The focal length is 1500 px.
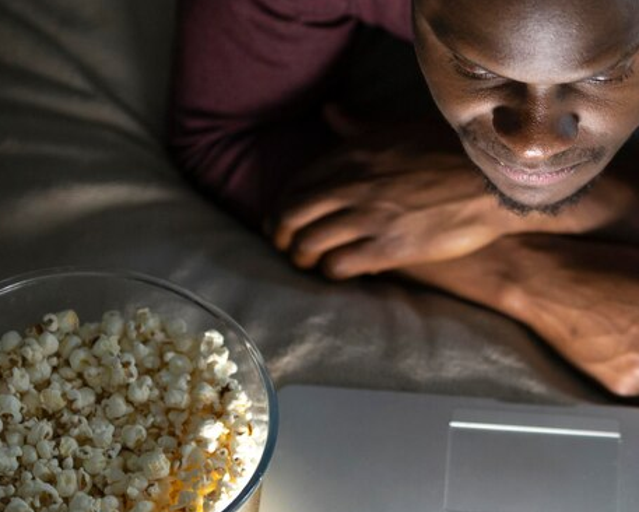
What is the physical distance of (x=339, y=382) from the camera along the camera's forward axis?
1180mm

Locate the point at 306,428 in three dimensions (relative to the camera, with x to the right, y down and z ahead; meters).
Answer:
(-0.01, 0.13, 1.15)

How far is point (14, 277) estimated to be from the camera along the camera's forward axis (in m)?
1.16

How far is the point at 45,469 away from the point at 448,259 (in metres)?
0.38

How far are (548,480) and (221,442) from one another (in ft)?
0.80

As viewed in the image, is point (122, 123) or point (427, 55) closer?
point (427, 55)

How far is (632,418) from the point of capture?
1.14 metres

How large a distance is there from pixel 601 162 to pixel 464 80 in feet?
0.50

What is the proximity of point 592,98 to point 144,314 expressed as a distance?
38cm

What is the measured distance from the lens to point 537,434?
114 cm

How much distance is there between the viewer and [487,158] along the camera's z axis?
108 cm

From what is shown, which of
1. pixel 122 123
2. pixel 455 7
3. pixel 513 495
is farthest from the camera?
pixel 122 123

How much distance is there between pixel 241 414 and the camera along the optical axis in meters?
1.11

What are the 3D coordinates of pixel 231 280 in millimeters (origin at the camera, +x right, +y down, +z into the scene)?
(-72, 20, 1243)

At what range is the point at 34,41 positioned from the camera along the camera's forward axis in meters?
1.32

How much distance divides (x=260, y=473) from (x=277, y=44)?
38 centimetres

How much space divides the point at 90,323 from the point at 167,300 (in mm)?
62

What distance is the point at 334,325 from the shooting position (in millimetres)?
1214

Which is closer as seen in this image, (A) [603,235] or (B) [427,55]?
(B) [427,55]

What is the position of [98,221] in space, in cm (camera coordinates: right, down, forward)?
(-18, -3, 126)

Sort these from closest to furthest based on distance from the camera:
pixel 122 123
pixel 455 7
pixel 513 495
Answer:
pixel 455 7, pixel 513 495, pixel 122 123

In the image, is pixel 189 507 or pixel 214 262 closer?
pixel 189 507

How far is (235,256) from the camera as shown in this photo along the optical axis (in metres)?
1.27
